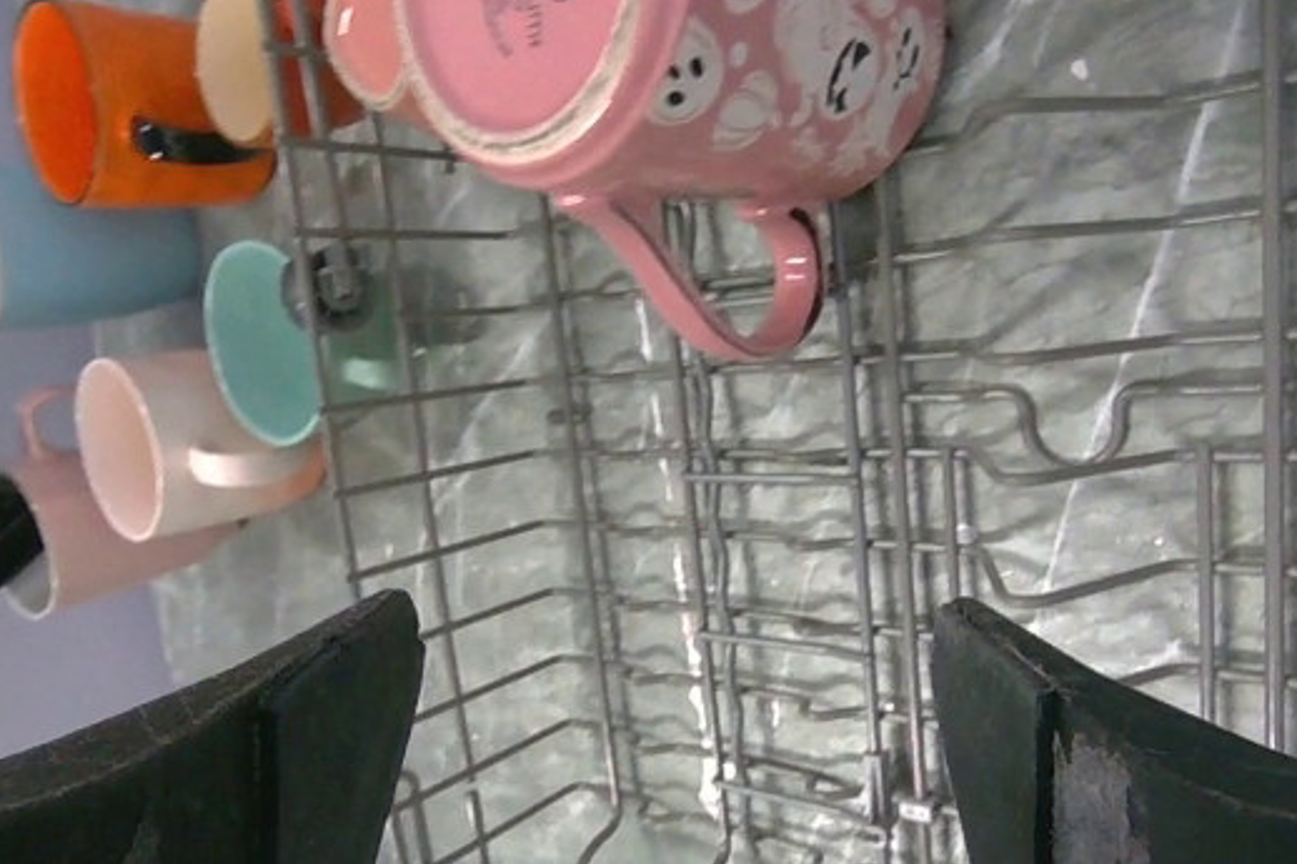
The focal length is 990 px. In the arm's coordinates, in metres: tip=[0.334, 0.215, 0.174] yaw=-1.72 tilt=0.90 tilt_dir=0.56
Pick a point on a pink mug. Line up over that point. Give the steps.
Pink mug: pixel (647, 53)
Going straight down, the gripper lands at: (1074, 447)
Error right in the picture ≈ -0.044 m
Error up in the picture ≈ 0.088 m
Picture right, in the arm's axes = (cos(yaw), sin(yaw)) = (cos(-1.72), sin(-1.72)) = (-0.149, -0.989)
Picture up, in the arm's axes = (-sin(yaw), cos(yaw)) = (0.989, -0.149)
Move = error right × picture right + error up × picture up = -0.044 × (-0.149, -0.989) + 0.088 × (0.989, -0.149) = (0.094, 0.030) m
Target = tip + move = (0.334, 0.215) + (0.094, 0.030) = (0.428, 0.245) m
Distance to move = √(0.094² + 0.030²) = 0.099 m
Lined up before the move (within 0.02 m)? 0.099 ≥ 0.02, so no
